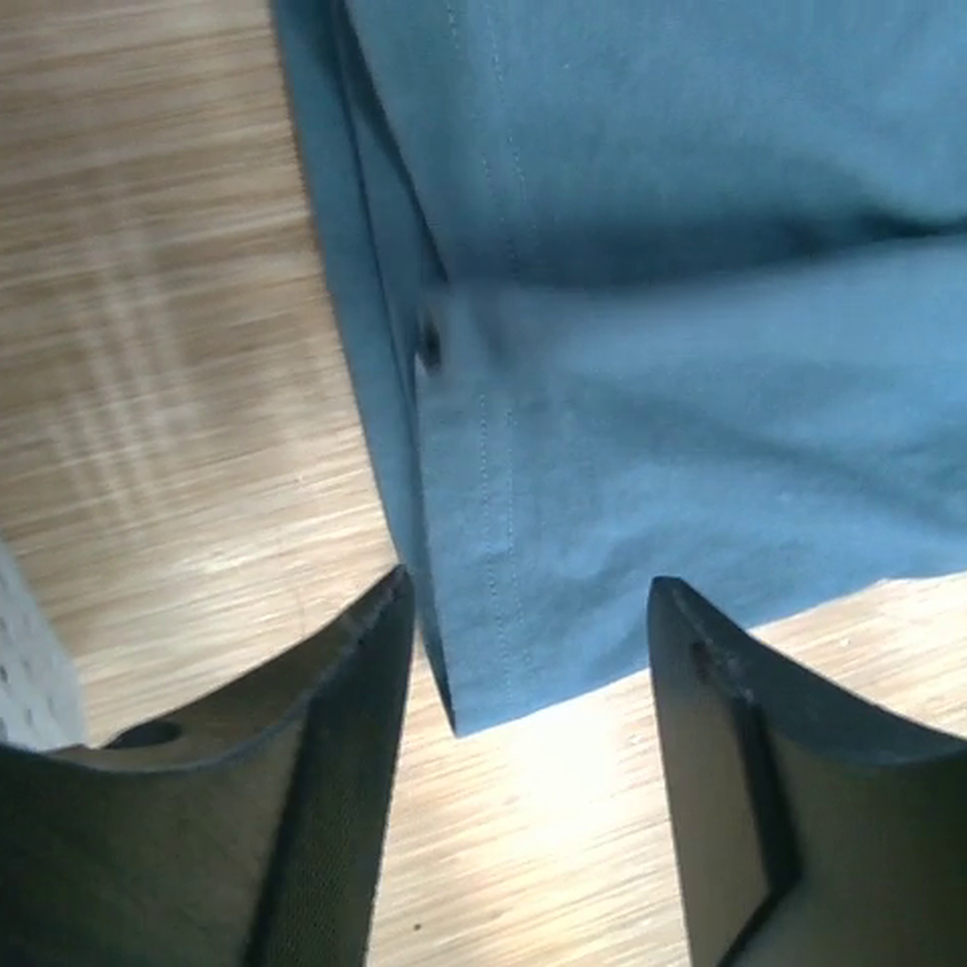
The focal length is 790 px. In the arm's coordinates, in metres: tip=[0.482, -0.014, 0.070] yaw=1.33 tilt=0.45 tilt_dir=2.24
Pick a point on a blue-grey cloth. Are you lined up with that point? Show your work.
Blue-grey cloth: pixel (786, 303)
Going straight down, the gripper lands at: (475, 456)
Offset right in the image ~ 0.081 m
Offset up in the image ~ 0.032 m
Image right, in the arm's axes = (cos(yaw), sin(yaw)) = (cos(1.33), sin(1.33)) = (0.238, 0.971)
Image up, in the arm's axes = (-sin(yaw), cos(yaw)) = (-0.971, 0.238)
Move = offset right * image right + offset up * image up = 0.081 * (0.238, 0.971) + 0.032 * (-0.971, 0.238) = (-0.012, 0.086) m
New position = tip + move = (0.482, -0.014) + (-0.012, 0.086) = (0.470, 0.072) m
Distance to move = sqrt((-0.012)**2 + 0.086**2) = 0.087 m
Lined up (within 0.02 m)? 0.087 >= 0.02, so no
